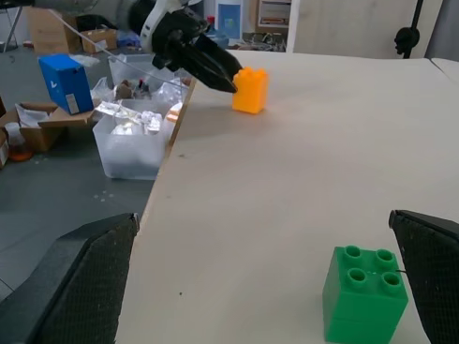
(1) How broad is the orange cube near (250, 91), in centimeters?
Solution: Approx. 3.5 cm
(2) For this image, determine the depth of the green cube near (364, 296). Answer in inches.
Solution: Approx. 6.7 in
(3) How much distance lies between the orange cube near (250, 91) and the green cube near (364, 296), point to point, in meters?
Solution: Approx. 0.290 m
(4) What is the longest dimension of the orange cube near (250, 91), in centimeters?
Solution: Approx. 5.0 cm
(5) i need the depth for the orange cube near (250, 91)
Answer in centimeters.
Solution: Approx. 40.7 cm
